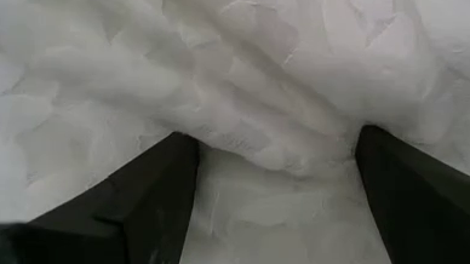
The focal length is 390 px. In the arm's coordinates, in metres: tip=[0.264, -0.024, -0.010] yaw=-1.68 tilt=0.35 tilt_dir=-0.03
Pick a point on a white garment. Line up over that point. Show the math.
White garment: at (257, 5)
Going straight down, the gripper lands at: (280, 147)
Offset right in the picture ≈ -0.007 m
Offset up in the picture ≈ 0.035 m
Picture right, in the arm's axes = (cos(yaw), sin(yaw)) = (cos(-1.68), sin(-1.68)) = (-0.109, -0.994)
Picture up, in the arm's axes = (-sin(yaw), cos(yaw)) = (0.994, -0.109)
Move = offset right × picture right + offset up × picture up = -0.007 × (-0.109, -0.994) + 0.035 × (0.994, -0.109) = (0.036, 0.003) m
New position = tip + move = (0.264, -0.024) + (0.036, 0.003) = (0.300, -0.021) m
Distance to move = √(0.036² + 0.003²) = 0.036 m
Lined up already (within 0.02 m)? 0.036 ≥ 0.02, so no
